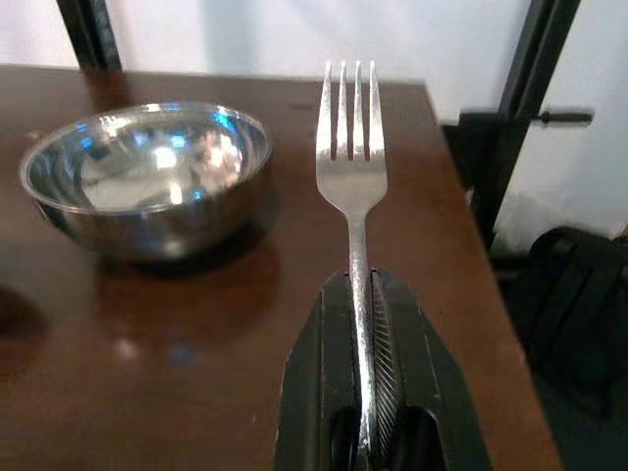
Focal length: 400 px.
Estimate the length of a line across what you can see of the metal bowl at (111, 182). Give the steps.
Real span ≈ 14.7 cm
Endpoints: (22, 182), (268, 182)
Span in pixels = 268 - 22 = 246 px
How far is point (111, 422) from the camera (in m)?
0.189
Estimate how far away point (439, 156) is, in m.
0.423
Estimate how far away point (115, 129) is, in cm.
30.9
